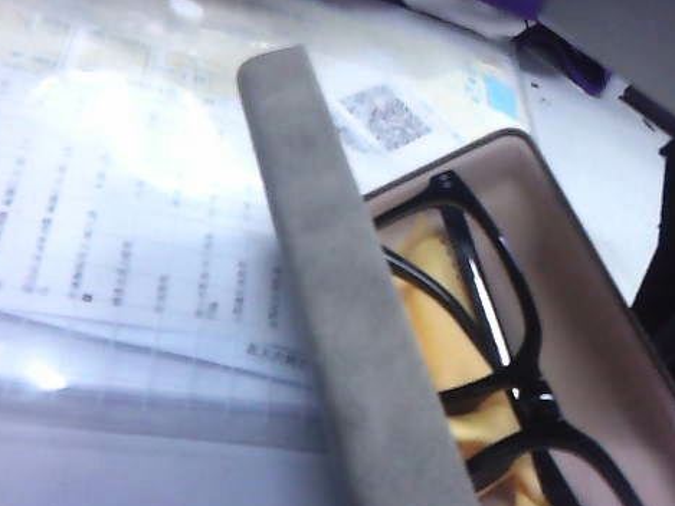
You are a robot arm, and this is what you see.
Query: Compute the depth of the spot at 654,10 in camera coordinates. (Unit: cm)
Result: 9.5
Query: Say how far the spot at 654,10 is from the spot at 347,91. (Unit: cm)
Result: 16.6
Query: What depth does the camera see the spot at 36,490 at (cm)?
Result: 15.1
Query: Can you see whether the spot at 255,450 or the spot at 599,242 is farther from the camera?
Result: spot at 599,242
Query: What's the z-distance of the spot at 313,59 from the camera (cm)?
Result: 25.7
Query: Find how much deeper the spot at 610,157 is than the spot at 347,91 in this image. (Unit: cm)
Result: 6.2
